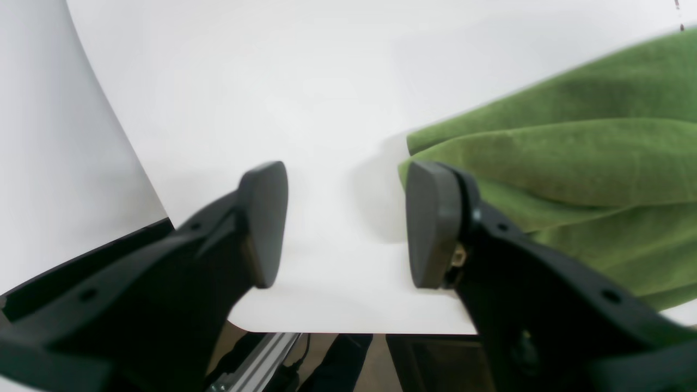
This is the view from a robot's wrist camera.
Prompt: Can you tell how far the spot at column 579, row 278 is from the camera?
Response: 58 millimeters.

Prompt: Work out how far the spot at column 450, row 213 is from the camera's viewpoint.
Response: 80 millimeters.

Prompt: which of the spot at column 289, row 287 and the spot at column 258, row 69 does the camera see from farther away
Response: The spot at column 289, row 287.

